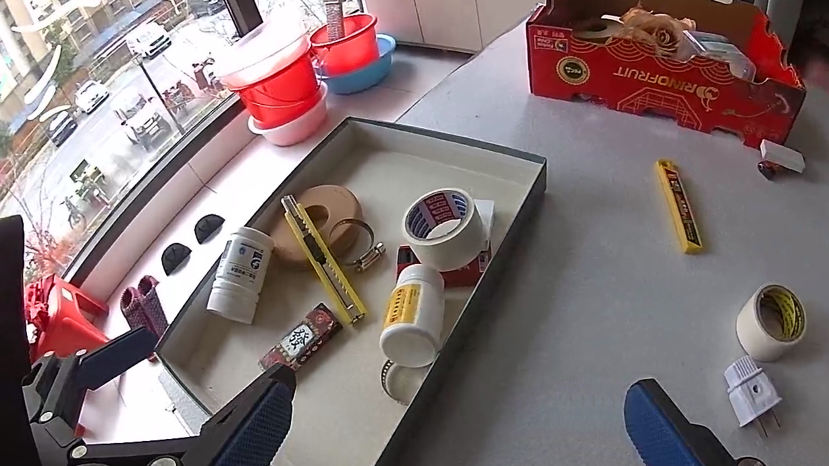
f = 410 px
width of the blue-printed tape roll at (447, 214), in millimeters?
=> 49 millimeters.
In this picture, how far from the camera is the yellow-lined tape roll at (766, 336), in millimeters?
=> 203 millimeters.
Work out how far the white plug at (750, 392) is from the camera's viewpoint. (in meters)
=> 0.197 meters.
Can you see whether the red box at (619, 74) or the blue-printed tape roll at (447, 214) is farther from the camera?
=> The red box.
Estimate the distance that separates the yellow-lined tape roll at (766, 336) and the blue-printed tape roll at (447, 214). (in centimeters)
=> 24.1 centimeters.
